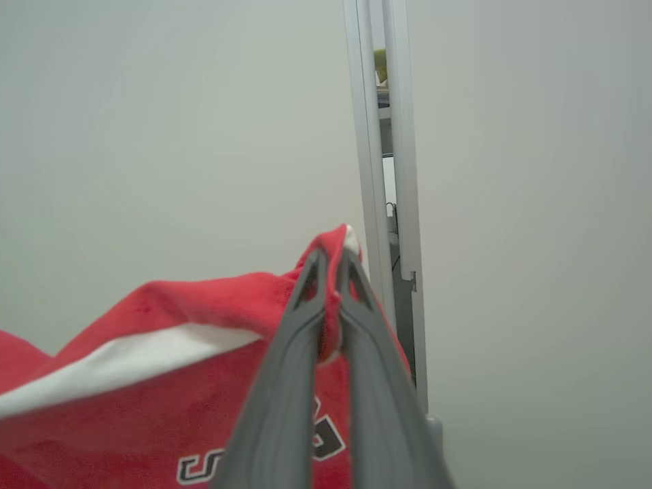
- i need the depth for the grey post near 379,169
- about 518 millimetres
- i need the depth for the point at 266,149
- about 567 millimetres
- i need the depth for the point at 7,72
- about 713 millimetres
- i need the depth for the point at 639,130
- about 403 millimetres
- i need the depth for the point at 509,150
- about 458 millimetres
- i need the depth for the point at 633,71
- about 395 millimetres
